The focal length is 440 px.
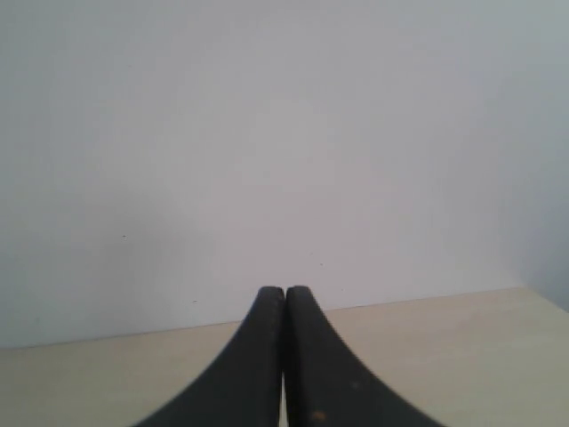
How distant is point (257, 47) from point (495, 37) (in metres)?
0.338

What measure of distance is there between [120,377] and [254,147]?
362 mm

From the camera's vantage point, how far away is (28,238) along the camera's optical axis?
0.669 m

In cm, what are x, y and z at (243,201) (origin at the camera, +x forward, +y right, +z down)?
(66.8, -6.1, 0.9)

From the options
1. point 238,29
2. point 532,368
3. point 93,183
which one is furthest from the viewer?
point 93,183

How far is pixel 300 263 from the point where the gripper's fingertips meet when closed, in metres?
0.580

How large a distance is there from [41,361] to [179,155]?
0.355 m

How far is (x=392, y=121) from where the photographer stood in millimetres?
648

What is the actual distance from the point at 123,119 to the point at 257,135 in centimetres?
19.5

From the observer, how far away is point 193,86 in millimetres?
628

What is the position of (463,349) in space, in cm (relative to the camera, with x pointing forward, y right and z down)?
(56.9, 23.3, 19.7)

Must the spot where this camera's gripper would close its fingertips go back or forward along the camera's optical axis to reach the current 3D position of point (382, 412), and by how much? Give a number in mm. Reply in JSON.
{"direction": "back", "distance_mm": 56}

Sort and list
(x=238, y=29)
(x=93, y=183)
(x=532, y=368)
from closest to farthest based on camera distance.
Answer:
(x=532, y=368), (x=238, y=29), (x=93, y=183)

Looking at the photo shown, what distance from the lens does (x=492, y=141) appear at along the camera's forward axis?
2.178ft

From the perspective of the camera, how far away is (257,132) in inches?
25.34

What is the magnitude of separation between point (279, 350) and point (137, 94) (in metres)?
0.605

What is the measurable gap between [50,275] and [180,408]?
712mm

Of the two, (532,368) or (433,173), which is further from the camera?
(433,173)

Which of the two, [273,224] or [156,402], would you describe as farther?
[273,224]

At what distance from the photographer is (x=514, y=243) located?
70.3 centimetres

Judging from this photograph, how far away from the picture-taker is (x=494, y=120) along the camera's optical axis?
65.6 centimetres

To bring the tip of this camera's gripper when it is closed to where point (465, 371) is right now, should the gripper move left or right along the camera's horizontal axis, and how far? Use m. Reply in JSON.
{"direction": "right", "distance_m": 0.216}

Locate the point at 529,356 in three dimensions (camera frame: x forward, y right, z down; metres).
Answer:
(0.540, 0.301, 0.196)

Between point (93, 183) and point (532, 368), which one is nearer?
point (532, 368)

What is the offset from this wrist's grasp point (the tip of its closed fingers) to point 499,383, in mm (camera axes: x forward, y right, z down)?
(373, 241, 178)

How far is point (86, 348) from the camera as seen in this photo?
66.3 centimetres

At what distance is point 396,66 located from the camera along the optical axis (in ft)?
2.062
